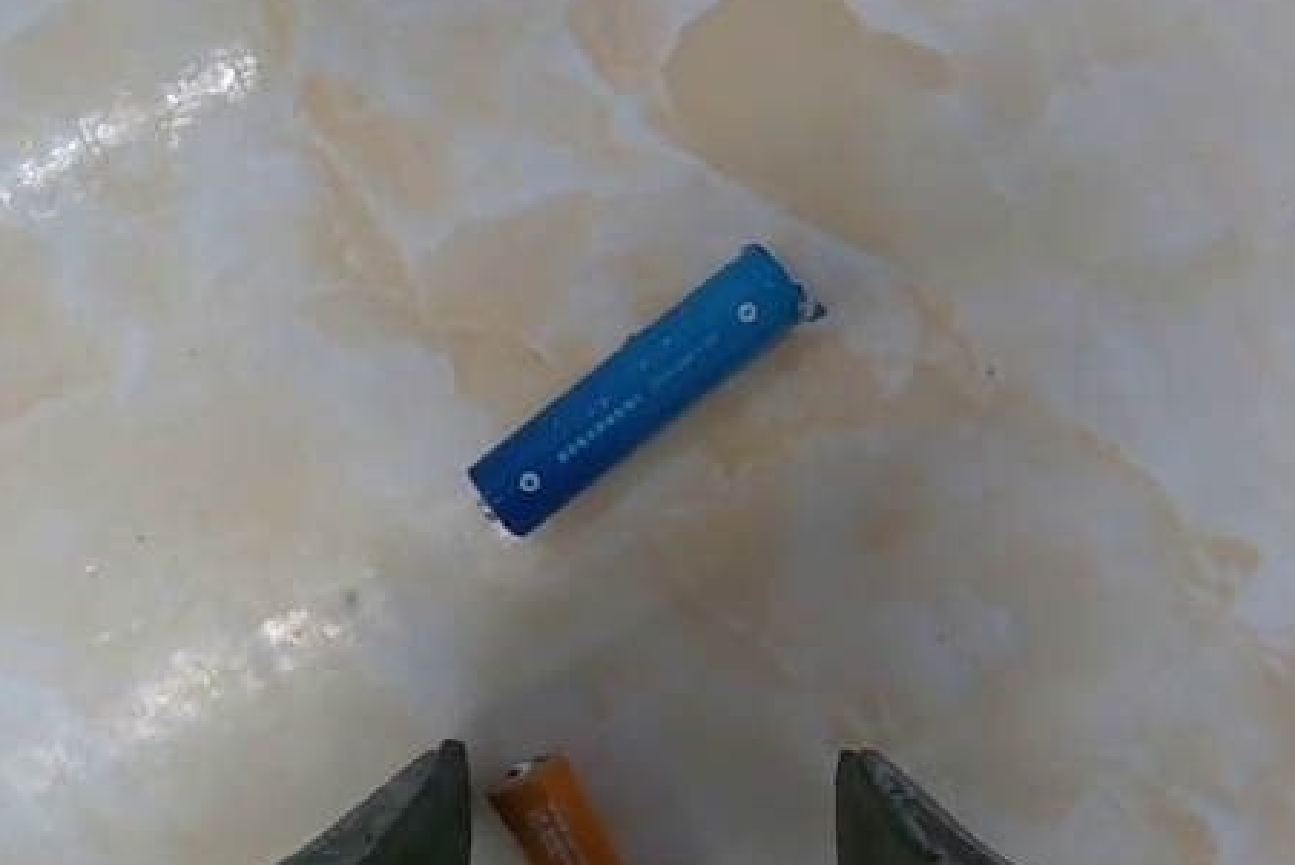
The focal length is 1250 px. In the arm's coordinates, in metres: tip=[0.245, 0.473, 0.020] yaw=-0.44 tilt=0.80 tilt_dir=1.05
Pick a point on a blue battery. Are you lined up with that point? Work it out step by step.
Blue battery: at (747, 306)
Spot straight below the gripper: (648, 772)
Gap right in the image ≈ 0.011 m
Gap up in the image ≈ 0.055 m
Image right, in the arm's axes = (cos(yaw), sin(yaw)) = (cos(-0.44), sin(-0.44)) = (0.905, -0.426)
Image up, in the arm's axes = (-sin(yaw), cos(yaw)) = (0.426, 0.905)
Move = gap right × image right + gap up × image up = 0.011 × (0.905, -0.426) + 0.055 × (0.426, 0.905) = (0.033, 0.045) m
Goal = tip + move = (0.245, 0.473) + (0.033, 0.045) = (0.278, 0.518) m
Distance to move = √(0.033² + 0.045²) = 0.056 m
Lined up (within 0.02 m)? 0.056 ≥ 0.02, so no
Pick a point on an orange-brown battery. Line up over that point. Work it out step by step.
Orange-brown battery: at (544, 808)
Spot straight below the gripper: (648, 772)
Gap right in the image ≈ -0.013 m
Gap up in the image ≈ -0.003 m
Image right, in the arm's axes = (cos(yaw), sin(yaw)) = (cos(-0.44), sin(-0.44)) = (0.905, -0.426)
Image up, in the arm's axes = (-sin(yaw), cos(yaw)) = (0.426, 0.905)
Move = gap right × image right + gap up × image up = -0.013 × (0.905, -0.426) + (-0.003) × (0.426, 0.905) = (-0.013, 0.003) m
Goal = tip + move = (0.245, 0.473) + (-0.013, 0.003) = (0.232, 0.476) m
Distance to move = √((-0.013)² + 0.003²) = 0.013 m
Lined up already (within 0.02 m)? 0.013 < 0.02, so yes
